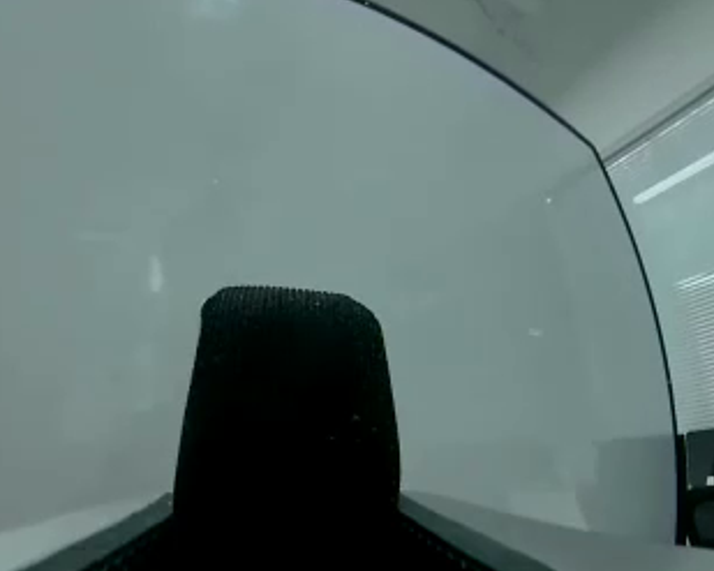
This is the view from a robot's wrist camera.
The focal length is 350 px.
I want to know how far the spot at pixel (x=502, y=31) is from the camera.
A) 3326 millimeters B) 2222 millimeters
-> B)
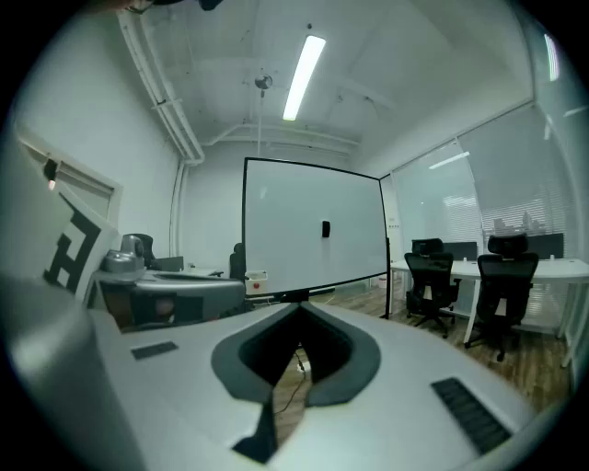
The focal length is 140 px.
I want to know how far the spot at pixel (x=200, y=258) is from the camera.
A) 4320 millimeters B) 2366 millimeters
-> B)
